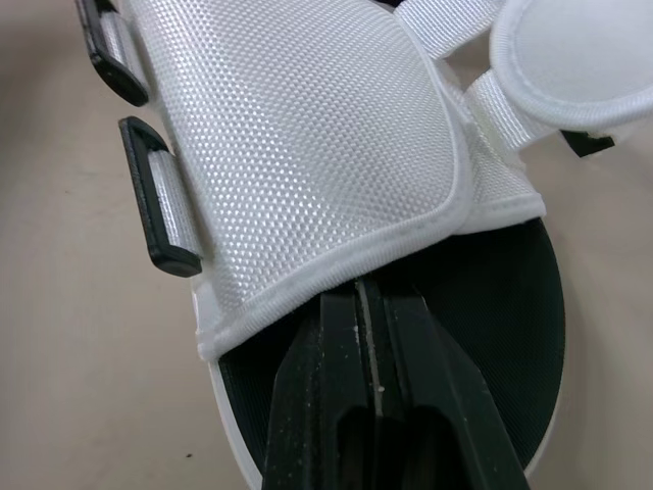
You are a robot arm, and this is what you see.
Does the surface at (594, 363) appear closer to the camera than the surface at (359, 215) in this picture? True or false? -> False
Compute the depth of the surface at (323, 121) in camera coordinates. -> 8.9 cm or so.
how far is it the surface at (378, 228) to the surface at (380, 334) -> Approximately 2.2 cm.
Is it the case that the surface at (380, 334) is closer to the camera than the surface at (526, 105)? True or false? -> True
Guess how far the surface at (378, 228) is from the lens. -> Around 8.0 cm.
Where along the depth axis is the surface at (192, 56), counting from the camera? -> It's about 9.3 cm away.
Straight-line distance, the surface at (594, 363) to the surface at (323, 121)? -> Around 11.3 cm.
